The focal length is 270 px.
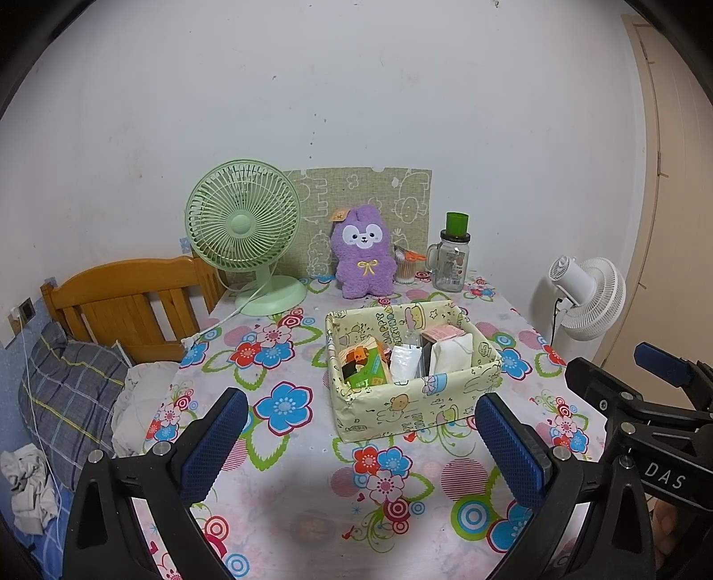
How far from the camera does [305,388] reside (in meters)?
0.39

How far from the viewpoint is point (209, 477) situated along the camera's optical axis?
7.0 centimetres

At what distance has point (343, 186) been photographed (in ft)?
2.04

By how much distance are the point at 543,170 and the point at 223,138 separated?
908 millimetres

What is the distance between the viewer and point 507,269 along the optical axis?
783 mm

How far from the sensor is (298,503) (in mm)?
238

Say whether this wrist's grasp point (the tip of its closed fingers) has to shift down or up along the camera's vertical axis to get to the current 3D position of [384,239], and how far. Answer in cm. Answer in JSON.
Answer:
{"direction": "up", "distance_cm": 20.0}

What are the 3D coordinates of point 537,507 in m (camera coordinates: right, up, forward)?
(0.053, -0.058, 0.052)

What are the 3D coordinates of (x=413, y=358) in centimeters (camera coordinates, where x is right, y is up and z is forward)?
(6.4, -5.5, 31.9)

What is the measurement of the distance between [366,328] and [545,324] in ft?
2.97

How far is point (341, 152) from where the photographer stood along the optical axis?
576 mm

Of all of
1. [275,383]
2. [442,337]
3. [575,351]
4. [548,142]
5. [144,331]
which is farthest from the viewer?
[575,351]

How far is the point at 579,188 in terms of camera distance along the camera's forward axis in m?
0.65

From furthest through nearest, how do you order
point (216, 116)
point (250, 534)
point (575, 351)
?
1. point (575, 351)
2. point (216, 116)
3. point (250, 534)

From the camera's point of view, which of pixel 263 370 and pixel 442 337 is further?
pixel 263 370

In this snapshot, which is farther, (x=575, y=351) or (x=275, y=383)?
(x=575, y=351)

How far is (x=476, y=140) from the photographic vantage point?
1.894 ft

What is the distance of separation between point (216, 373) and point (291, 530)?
0.942 ft

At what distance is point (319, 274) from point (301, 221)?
15.2 centimetres

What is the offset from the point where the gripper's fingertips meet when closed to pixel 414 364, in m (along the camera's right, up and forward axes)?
(0.066, -0.028, 0.188)

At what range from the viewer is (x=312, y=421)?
337 millimetres

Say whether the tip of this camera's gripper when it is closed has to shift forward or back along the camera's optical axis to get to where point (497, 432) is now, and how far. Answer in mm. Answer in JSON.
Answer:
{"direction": "back", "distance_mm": 44}

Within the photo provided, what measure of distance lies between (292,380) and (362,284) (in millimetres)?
280

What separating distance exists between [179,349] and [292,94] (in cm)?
81.7

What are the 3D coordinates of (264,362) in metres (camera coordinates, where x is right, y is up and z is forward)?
(-0.161, -0.084, 0.438)

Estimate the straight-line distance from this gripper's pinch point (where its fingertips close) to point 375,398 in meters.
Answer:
0.13
